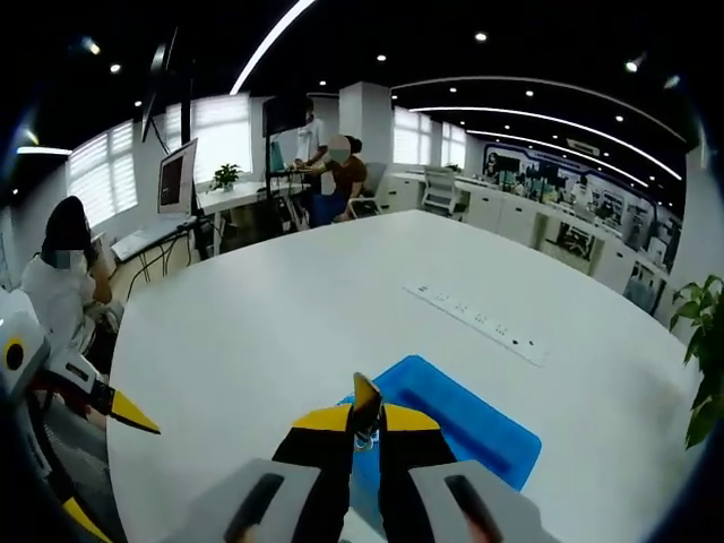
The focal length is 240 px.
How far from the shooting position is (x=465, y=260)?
56.3 centimetres

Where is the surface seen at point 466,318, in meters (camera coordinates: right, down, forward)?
(0.167, 0.054, 0.368)

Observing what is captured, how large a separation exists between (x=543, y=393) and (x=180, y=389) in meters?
0.476

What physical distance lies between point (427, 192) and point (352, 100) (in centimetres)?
223.7

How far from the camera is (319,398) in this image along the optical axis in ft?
0.795

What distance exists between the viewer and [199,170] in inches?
107.52

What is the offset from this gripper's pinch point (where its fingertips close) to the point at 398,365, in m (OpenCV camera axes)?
(0.029, 0.017, 0.100)

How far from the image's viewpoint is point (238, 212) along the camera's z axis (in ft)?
7.733

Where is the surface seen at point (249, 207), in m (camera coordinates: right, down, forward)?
(-1.285, -0.868, 2.333)

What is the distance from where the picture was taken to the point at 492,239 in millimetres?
726

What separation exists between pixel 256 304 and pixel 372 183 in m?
1.774

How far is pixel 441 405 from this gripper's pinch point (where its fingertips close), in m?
0.128

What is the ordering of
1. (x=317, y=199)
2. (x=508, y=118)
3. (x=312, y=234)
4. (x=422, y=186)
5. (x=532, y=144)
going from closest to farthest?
1. (x=312, y=234)
2. (x=317, y=199)
3. (x=422, y=186)
4. (x=508, y=118)
5. (x=532, y=144)

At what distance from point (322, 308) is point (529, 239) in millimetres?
2095

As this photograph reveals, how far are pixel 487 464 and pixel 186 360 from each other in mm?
398

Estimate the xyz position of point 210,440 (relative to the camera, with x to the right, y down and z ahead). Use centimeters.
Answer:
(-16.4, 16.4, 17.4)

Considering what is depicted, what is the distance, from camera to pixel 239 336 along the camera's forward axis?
1.044 feet

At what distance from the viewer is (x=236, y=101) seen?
2563 mm

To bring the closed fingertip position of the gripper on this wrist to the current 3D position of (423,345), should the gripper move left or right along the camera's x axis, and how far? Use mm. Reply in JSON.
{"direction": "right", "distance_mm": 76}

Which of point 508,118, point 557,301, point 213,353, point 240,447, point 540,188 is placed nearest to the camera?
point 240,447

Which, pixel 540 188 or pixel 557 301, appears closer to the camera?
pixel 557 301

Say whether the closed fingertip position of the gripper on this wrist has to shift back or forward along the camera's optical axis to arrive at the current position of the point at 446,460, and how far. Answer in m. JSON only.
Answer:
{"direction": "back", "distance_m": 0.069}

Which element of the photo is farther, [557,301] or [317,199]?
[317,199]

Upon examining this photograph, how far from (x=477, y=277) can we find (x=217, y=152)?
4026 millimetres

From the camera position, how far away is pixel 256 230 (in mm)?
2397

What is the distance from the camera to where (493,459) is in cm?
16.3

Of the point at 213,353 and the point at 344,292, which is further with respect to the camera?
the point at 344,292
